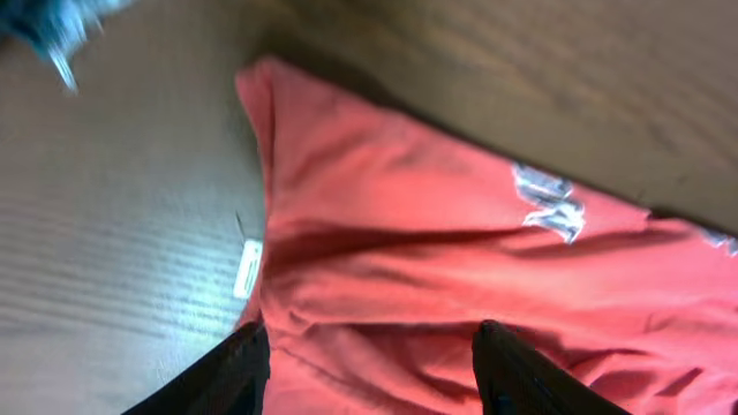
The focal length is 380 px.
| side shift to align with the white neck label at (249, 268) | 6.6 centimeters to the left |
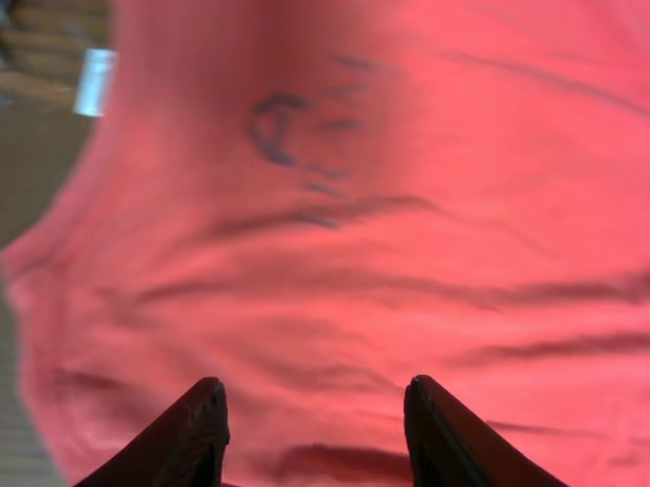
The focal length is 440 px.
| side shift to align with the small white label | 10.7 centimeters to the left |
